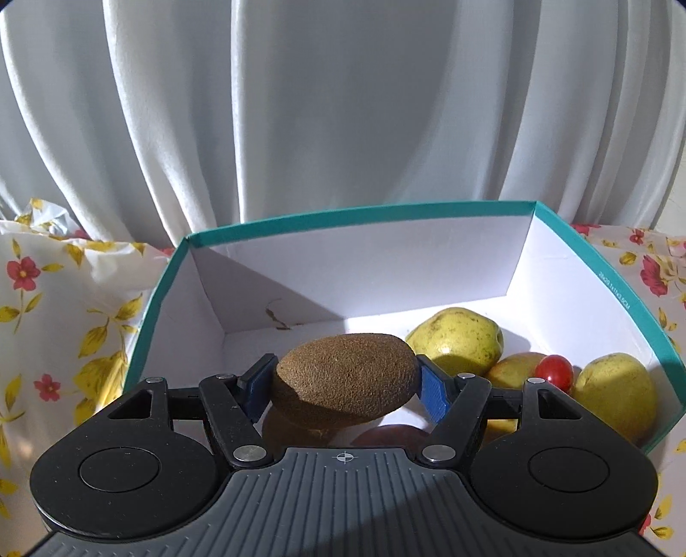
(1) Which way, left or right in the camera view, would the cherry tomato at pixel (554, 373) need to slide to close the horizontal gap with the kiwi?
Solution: Left.
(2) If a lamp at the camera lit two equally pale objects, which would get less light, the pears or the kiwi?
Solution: The pears.
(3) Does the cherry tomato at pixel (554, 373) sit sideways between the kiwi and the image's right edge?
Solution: Yes.
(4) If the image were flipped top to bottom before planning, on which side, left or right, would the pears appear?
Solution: Right.
